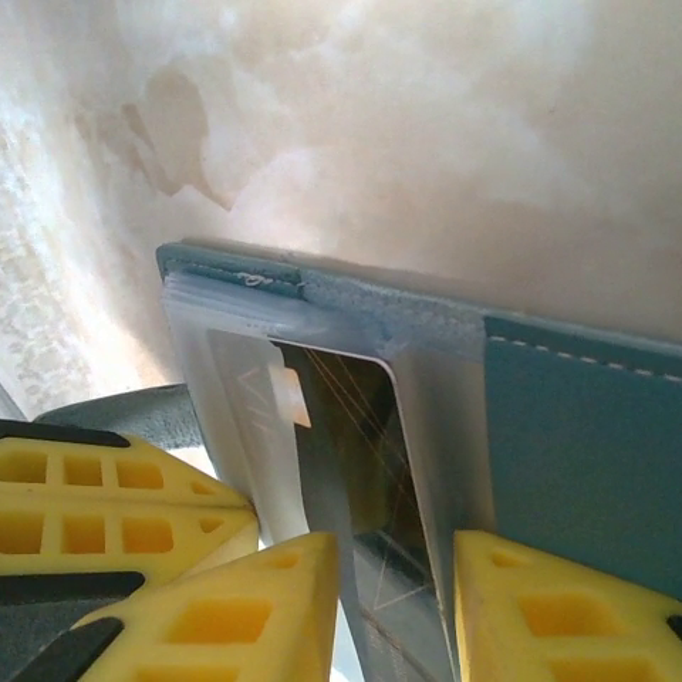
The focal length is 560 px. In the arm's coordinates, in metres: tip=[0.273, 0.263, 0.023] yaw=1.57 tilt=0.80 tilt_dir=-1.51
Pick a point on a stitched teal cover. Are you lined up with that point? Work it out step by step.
Stitched teal cover: pixel (678, 475)
Going straight down, the gripper lands at: (406, 550)
Error right in the picture ≈ 0.034 m
Error up in the picture ≈ 0.033 m
Picture right, in the arm's axes = (cos(yaw), sin(yaw)) = (cos(1.57), sin(1.57)) = (0.001, 1.000)
Picture up, in the arm's axes = (-sin(yaw), cos(yaw)) = (-1.000, 0.001)
Move = error right · picture right + error up · picture up = 0.034 · (0.001, 1.000) + 0.033 · (-1.000, 0.001) = (-0.033, 0.034) m
New position = tip + move = (0.273, 0.263) + (-0.033, 0.034) = (0.240, 0.297) m
Distance to move = √((-0.033)² + 0.034²) = 0.047 m
Lined up (within 0.02 m)? 0.047 ≥ 0.02, so no
